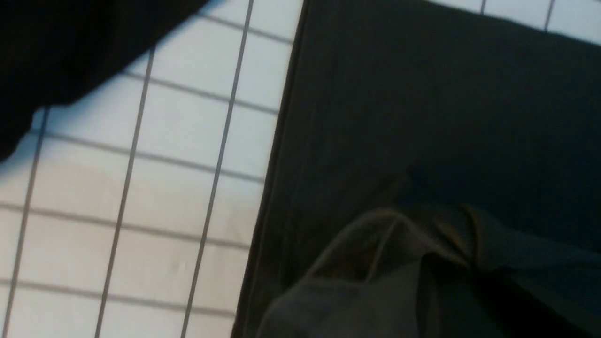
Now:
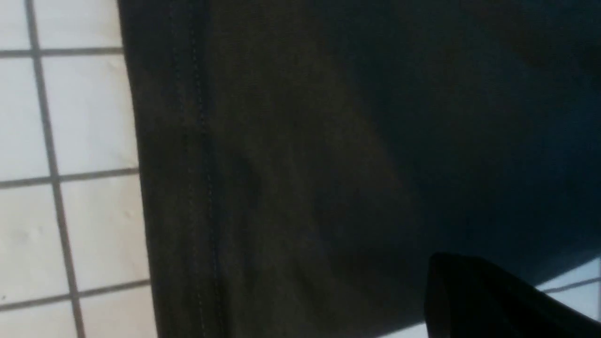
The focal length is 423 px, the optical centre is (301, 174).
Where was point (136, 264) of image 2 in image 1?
[231, 300]
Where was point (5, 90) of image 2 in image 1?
[204, 197]
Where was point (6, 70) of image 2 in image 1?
[208, 188]
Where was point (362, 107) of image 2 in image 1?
[375, 251]
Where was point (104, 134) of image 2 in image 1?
[240, 229]
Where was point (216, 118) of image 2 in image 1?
[296, 236]
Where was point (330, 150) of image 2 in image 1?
[350, 270]
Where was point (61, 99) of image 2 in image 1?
[227, 208]
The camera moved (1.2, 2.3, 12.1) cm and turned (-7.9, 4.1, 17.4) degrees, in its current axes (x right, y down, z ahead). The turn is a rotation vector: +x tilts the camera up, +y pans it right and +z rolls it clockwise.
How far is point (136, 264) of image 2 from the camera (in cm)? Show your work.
In image 1: (231, 300)
Lens distortion: small
Corrected for the turn = (231, 300) rotated by (7.9, -4.1, -17.4) degrees = (234, 260)
Shift in x = 234 - 136 = 98 px
Pixels from centre = 234 - 301 = -67 px
Depth = (focal length * move right - pixels from centre * move ahead) / shift = (423 * 1.2 - (-67) * 12.1) / 98 = (507.6 - (-810.7)) / 98 = 1318.3 / 98 = 13.5 cm
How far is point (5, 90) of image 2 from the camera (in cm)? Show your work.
In image 1: (204, 197)
Lens distortion: small
Corrected for the turn = (204, 197) rotated by (7.9, -4.1, -17.4) degrees = (175, 172)
Shift in x = 175 - 5 = 170 px
Pixels from centre = 175 - 301 = -126 px
Depth = (focal length * move right - pixels from centre * move ahead) / shift = (423 * 1.2 - (-126) * 12.1) / 170 = (507.6 - (-1524.6)) / 170 = 2032.2 / 170 = 12.0 cm
